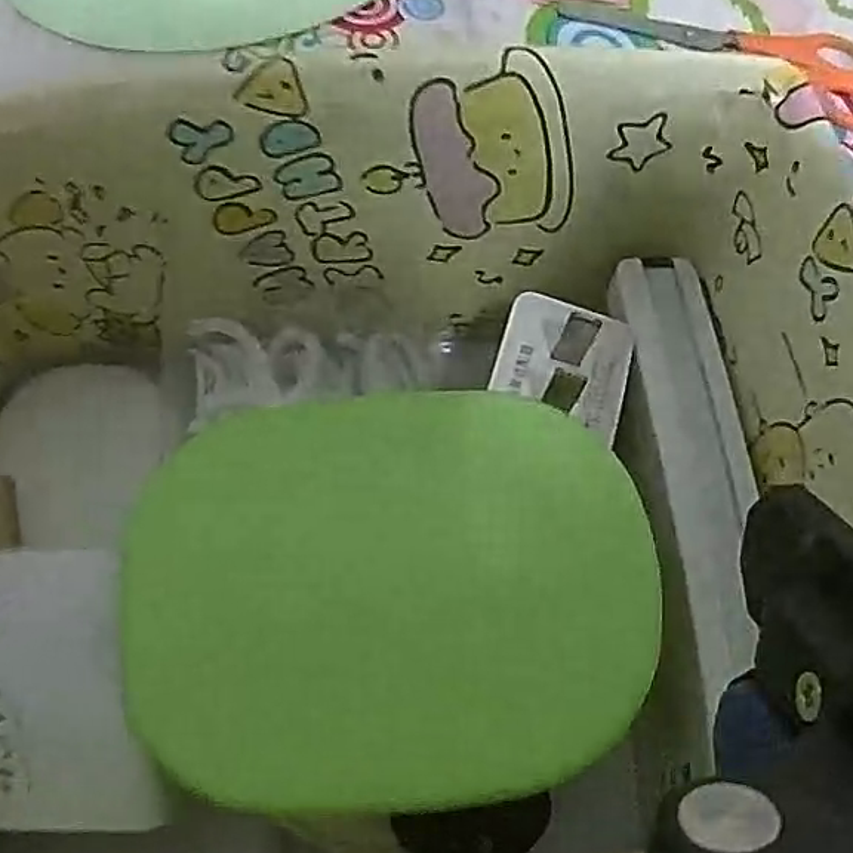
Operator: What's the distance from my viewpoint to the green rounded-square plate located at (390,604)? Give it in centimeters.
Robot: 14.8 centimeters
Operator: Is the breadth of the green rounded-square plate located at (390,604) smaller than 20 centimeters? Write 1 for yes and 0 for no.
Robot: 1
